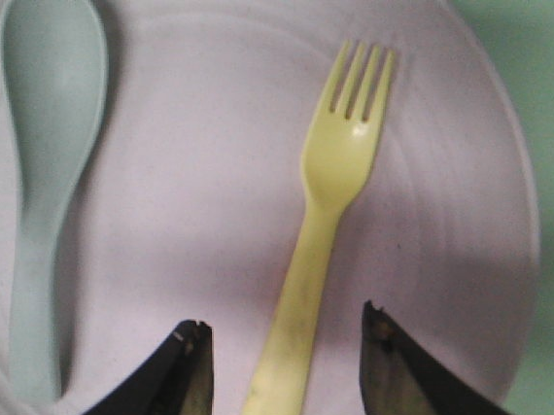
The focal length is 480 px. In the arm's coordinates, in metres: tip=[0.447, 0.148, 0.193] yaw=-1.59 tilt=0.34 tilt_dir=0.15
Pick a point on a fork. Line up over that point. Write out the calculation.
Fork: pixel (314, 254)
Spot straight below the gripper: (294, 306)
Error right in the picture ~ 0.008 m
Error up in the picture ~ 0.018 m
Picture right, in the arm's axes = (cos(yaw), sin(yaw)) = (cos(-1.59), sin(-1.59)) = (-0.019, -1.000)
Picture up, in the arm's axes = (-sin(yaw), cos(yaw)) = (1.000, -0.019)
Move = error right * picture right + error up * picture up = 0.008 * (-0.019, -1.000) + 0.018 * (1.000, -0.019) = (0.018, -0.008) m
Goal = tip + move = (0.447, 0.148) + (0.018, -0.008) = (0.465, 0.140) m
Distance to move = sqrt(0.018**2 + (-0.008)**2) = 0.01970 m
Already lined up (within 0.02 m)? 0.01970 < 0.02, so yes
